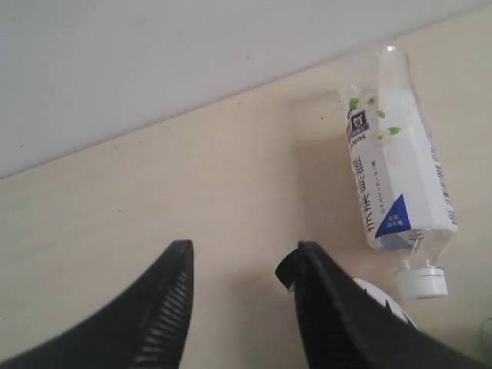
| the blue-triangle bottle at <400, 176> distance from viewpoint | 272 mm |
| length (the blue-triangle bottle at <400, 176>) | 190 mm |
